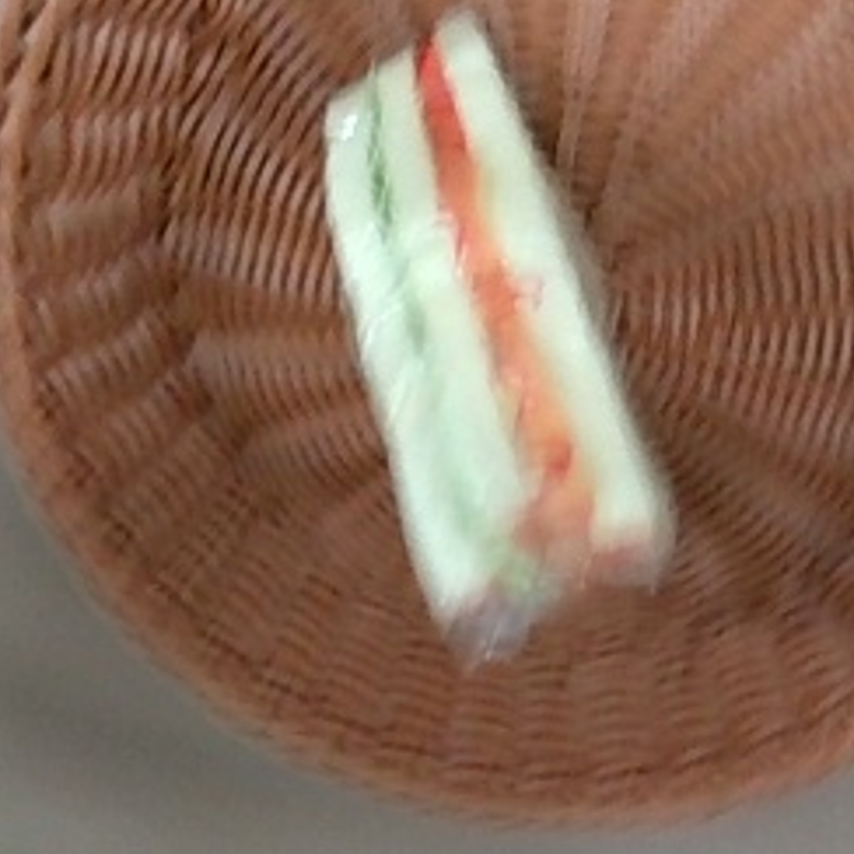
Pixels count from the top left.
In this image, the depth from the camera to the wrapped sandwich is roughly 27.2 cm.
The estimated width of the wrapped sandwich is 5.2 cm.
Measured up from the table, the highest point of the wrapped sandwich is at 13.4 cm.
